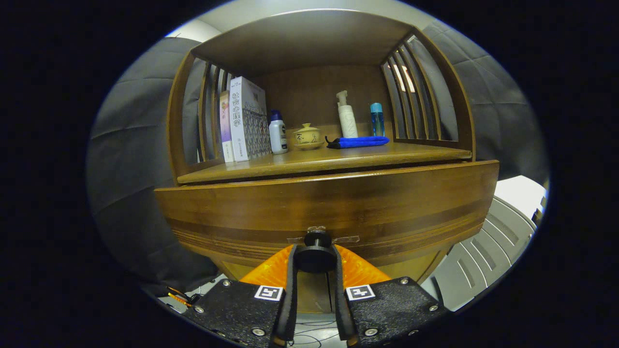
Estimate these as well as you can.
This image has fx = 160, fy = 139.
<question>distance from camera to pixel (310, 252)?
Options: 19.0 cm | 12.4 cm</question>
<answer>12.4 cm</answer>
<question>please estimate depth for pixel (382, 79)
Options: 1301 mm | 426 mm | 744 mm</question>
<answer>426 mm</answer>
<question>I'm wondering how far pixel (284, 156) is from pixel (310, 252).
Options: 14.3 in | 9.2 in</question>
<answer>9.2 in</answer>
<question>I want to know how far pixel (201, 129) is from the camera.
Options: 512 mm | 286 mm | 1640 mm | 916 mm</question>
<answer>286 mm</answer>
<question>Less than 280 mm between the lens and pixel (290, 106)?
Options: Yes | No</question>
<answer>No</answer>
